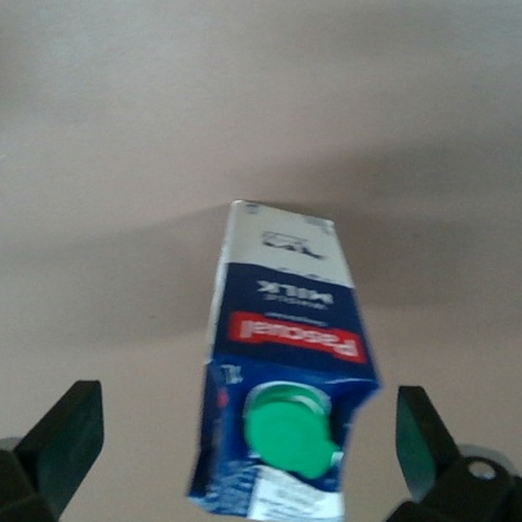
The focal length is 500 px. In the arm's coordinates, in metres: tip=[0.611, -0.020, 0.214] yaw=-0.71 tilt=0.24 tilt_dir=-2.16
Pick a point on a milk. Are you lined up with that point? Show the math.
Milk: pixel (284, 328)
Spot straight below the gripper: (252, 362)
Gap right in the picture ≈ 0.013 m
Gap up in the picture ≈ 0.000 m
Picture right, in the arm's axes = (cos(yaw), sin(yaw)) = (cos(-0.71), sin(-0.71)) = (0.758, -0.652)
Picture up, in the arm's axes = (-sin(yaw), cos(yaw)) = (0.652, 0.758)
Move = gap right · picture right + gap up · picture up = 0.013 · (0.758, -0.652) + 0.000 · (0.652, 0.758) = (0.010, -0.008) m
New position = tip + move = (0.611, -0.020) + (0.010, -0.008) = (0.621, -0.028) m
Length of the move = √(0.010² + (-0.008)²) = 0.013 m
Lined up (within 0.02 m)? 0.013 < 0.02, so yes
